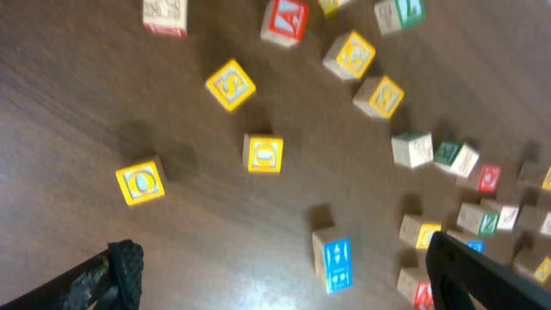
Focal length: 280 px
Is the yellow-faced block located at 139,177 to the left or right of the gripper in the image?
left
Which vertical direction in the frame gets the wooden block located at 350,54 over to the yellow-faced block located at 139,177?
down
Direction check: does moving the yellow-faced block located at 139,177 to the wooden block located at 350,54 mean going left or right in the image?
right
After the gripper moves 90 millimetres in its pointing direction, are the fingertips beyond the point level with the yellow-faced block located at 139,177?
no
